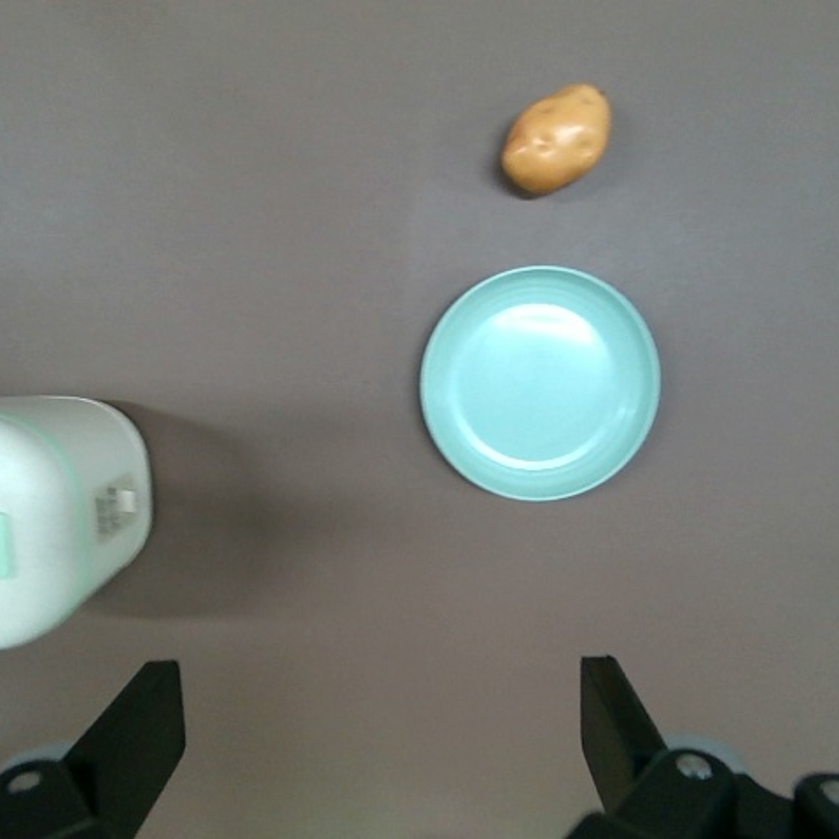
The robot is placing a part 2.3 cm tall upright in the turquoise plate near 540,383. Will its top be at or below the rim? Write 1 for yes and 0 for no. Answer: 0
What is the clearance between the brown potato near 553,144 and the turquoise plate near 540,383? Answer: 5.8 cm.
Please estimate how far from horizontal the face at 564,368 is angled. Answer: 3°.
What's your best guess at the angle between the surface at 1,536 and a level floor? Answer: 6°.
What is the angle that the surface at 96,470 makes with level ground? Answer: 86°.
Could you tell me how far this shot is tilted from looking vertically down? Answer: 8°.
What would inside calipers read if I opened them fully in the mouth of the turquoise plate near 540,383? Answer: 18.6 cm.
